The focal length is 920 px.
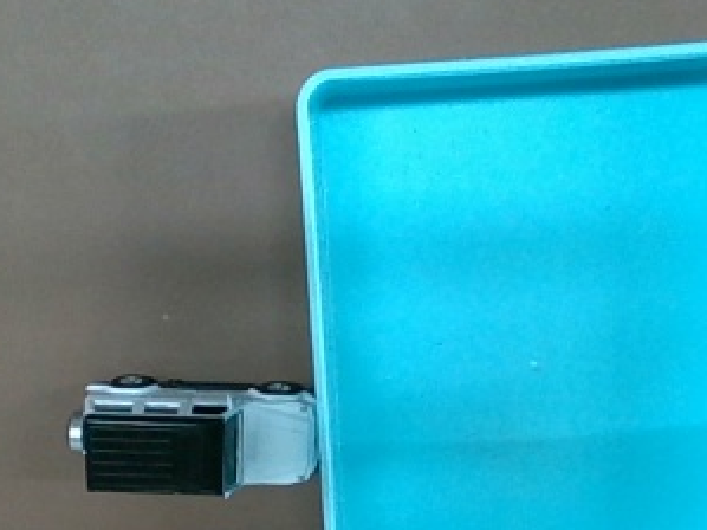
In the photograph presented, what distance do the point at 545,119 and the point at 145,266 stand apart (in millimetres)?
217

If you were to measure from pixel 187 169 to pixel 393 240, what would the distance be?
0.11m

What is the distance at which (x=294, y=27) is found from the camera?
46.3 centimetres

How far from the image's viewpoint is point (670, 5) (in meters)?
0.47

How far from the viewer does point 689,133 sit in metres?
0.48

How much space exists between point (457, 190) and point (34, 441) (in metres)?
0.27

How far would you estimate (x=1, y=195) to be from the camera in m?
0.47

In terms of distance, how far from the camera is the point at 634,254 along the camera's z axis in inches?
19.47

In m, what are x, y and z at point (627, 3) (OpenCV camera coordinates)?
(0.131, -0.124, 0.472)

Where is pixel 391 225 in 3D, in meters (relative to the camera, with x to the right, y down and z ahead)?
(0.019, -0.019, 0.485)

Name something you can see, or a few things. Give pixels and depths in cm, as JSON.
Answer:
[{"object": "jeep", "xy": [190, 441], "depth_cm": 44.9}]

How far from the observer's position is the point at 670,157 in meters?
0.49

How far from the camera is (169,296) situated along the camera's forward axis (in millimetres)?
484

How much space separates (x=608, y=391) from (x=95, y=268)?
0.28 metres

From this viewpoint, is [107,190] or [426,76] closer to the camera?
[426,76]

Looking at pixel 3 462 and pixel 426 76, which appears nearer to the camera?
pixel 426 76

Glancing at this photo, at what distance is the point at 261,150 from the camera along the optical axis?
0.47 meters

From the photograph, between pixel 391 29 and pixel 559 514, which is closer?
pixel 391 29
